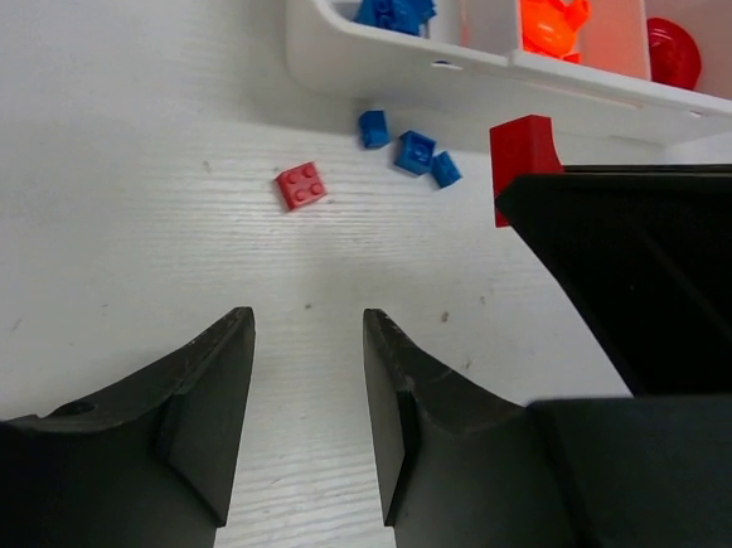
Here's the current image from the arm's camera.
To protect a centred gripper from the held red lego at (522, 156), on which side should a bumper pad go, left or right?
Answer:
right
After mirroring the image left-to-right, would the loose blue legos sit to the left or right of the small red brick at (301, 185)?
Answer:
left
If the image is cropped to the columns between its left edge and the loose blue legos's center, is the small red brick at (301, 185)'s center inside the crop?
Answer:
yes
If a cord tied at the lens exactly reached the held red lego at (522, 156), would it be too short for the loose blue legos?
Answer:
yes
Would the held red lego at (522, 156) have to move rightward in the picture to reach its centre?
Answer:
no
